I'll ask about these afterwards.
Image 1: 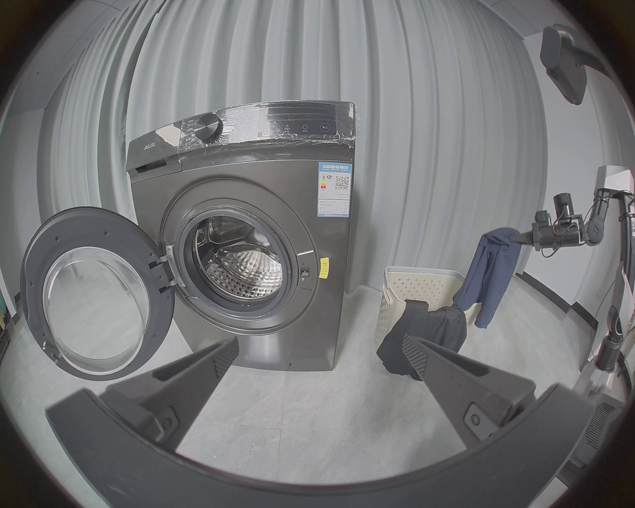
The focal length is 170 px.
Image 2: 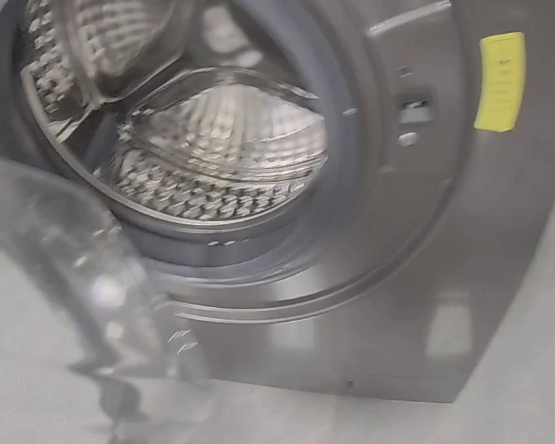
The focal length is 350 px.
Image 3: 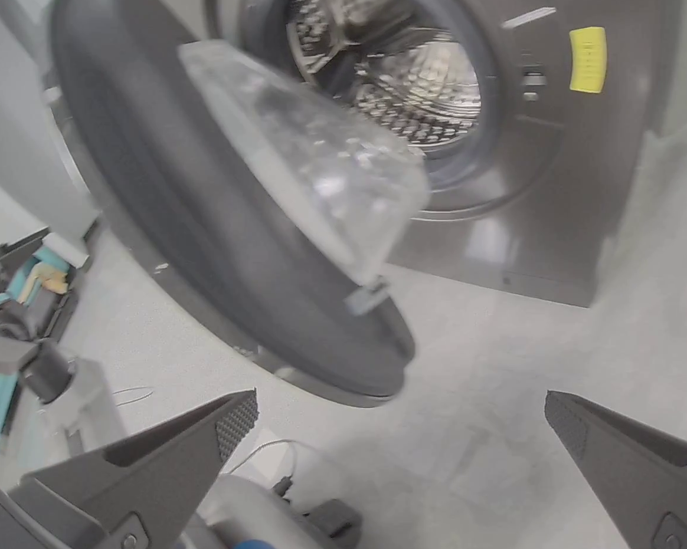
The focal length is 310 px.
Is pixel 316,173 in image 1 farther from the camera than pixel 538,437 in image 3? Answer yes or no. No.
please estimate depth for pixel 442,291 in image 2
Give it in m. Around 0.296 m.
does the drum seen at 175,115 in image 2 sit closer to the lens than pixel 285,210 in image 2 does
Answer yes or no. No.
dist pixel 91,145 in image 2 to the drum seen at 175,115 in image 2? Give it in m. Around 0.146 m.
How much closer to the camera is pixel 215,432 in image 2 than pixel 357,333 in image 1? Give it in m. 0.281 m.
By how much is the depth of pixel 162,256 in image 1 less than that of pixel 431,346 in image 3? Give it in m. 0.236 m.
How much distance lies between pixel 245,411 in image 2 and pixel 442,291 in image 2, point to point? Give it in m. Around 0.406 m.
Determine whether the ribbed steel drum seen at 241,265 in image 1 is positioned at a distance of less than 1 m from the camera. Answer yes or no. Yes.
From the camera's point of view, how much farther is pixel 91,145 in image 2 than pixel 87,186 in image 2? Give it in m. Around 0.098 m.
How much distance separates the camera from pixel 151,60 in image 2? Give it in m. Around 0.501 m.
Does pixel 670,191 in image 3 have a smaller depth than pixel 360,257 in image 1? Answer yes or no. Yes.
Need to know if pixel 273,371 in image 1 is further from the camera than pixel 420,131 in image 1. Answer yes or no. No.
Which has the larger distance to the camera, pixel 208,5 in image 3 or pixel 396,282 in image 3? Pixel 396,282 in image 3.
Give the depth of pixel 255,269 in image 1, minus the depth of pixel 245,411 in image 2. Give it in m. 0.170 m.
